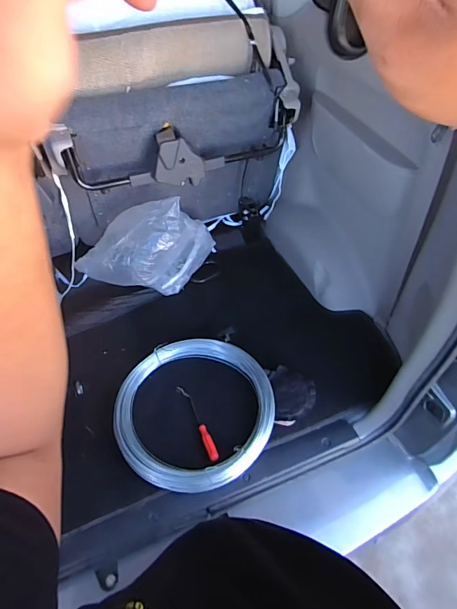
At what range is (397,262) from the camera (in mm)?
1065

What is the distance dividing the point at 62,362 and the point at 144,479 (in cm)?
75.5

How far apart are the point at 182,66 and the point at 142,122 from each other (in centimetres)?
20.6

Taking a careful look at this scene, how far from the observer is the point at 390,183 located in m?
1.018

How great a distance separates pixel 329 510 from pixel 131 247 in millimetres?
928

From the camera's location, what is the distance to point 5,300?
0.211 meters

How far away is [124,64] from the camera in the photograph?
102.5cm

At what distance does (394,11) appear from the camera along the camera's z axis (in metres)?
0.136

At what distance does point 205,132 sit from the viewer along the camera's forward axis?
1143 millimetres

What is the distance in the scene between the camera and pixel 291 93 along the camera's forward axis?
1129 millimetres

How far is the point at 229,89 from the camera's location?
1.078 metres

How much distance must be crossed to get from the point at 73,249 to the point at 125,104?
49.4 centimetres

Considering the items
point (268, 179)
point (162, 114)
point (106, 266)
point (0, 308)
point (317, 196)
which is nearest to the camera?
point (0, 308)

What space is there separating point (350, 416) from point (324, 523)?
11.07 inches

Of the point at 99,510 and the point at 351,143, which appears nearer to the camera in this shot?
the point at 99,510

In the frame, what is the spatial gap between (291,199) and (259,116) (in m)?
0.334

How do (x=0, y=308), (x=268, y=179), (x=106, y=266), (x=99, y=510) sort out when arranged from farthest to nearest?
(x=268, y=179) > (x=106, y=266) > (x=99, y=510) > (x=0, y=308)

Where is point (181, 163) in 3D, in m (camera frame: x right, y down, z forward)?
(-0.129, -0.391, 1.085)

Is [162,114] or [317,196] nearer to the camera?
[162,114]

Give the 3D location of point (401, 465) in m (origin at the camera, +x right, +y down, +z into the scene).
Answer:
(0.473, 0.442, 1.073)

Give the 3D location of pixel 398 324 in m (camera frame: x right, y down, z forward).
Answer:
(0.496, 0.058, 1.143)

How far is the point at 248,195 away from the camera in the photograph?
146.1 centimetres

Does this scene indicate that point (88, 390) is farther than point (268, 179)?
No
